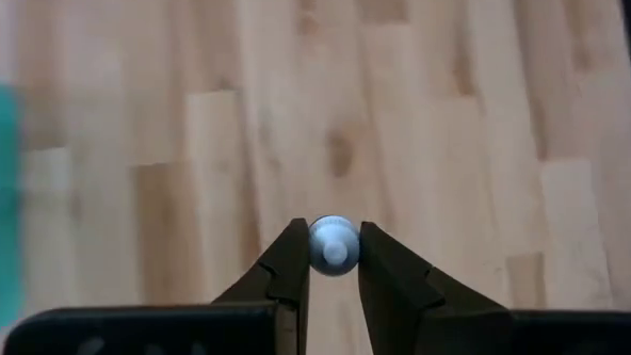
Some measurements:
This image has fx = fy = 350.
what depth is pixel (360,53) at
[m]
0.271 m.
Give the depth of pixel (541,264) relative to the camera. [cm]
26.9 cm.
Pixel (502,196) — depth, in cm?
27.1 cm.
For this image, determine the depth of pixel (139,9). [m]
0.259 m.
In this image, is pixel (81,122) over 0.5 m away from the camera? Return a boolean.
False
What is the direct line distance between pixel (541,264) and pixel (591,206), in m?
0.064 m.
